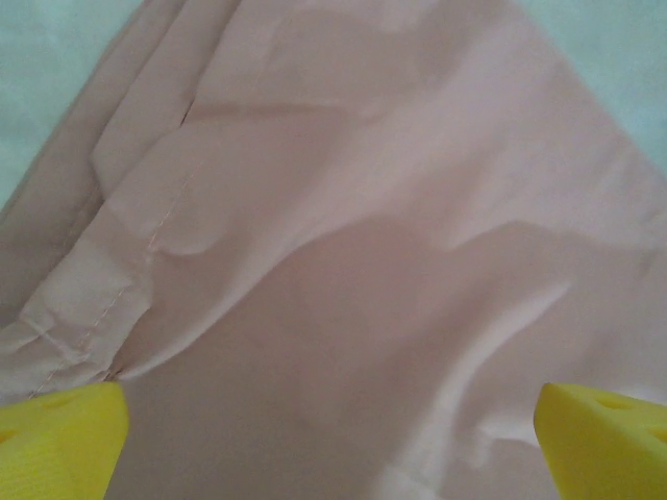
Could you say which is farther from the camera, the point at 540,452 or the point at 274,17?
the point at 540,452

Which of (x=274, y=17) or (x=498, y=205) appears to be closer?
(x=274, y=17)

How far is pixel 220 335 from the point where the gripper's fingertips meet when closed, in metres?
0.07

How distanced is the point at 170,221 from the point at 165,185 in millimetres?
13

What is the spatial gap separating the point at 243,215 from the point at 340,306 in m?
0.06

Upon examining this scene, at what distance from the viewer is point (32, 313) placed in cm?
12.4

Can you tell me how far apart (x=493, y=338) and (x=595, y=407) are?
5.37 inches

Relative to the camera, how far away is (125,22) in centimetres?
14.6

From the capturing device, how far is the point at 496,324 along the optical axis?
0.21 meters

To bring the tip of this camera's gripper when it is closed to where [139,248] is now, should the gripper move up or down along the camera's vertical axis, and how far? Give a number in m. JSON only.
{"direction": "up", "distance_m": 0.036}

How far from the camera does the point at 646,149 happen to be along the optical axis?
292 mm

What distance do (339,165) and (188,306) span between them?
83 mm

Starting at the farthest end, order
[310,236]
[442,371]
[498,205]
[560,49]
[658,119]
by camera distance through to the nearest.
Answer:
1. [658,119]
2. [560,49]
3. [498,205]
4. [442,371]
5. [310,236]

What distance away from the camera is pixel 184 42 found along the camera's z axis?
0.15 m

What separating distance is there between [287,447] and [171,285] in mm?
75

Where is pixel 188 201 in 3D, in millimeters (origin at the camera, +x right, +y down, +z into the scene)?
(-50, -18, 148)

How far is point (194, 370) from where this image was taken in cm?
14.4

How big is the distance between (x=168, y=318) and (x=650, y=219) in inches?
12.61

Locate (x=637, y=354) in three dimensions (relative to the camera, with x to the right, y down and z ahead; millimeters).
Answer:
(201, 67, 263)

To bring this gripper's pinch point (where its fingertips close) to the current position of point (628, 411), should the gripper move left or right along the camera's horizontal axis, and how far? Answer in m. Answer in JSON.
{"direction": "right", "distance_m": 0.055}

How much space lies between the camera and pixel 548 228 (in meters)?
0.23

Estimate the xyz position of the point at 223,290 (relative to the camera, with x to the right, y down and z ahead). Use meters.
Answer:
(-0.038, 0.014, 0.150)

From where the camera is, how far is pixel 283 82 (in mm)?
171

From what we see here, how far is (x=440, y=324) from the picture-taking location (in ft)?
0.64

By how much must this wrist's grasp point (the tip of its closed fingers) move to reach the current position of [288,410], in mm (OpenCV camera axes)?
(-16, 27, 65)

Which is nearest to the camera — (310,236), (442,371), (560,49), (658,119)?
(310,236)

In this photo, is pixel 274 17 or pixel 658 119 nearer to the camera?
pixel 274 17
